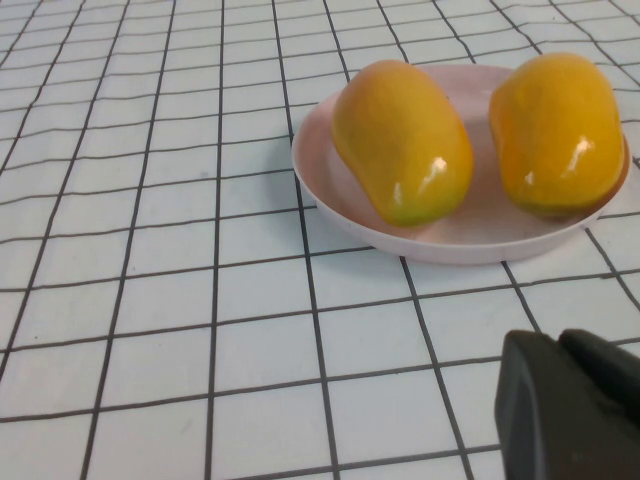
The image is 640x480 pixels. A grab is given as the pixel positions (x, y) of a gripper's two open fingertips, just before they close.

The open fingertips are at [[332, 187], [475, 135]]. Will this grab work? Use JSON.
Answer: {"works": true}

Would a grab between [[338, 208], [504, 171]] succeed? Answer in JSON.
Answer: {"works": false, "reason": "blocked"}

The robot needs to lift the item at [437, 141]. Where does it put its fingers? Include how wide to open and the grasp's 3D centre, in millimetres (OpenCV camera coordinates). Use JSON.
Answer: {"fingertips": [[331, 179], [468, 132]], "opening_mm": 85, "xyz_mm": [47, -51, 330]}

